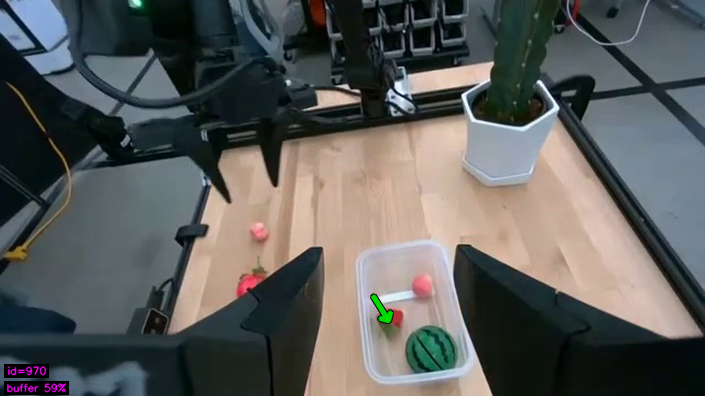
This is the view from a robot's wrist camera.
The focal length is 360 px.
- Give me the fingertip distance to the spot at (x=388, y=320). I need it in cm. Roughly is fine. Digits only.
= 39
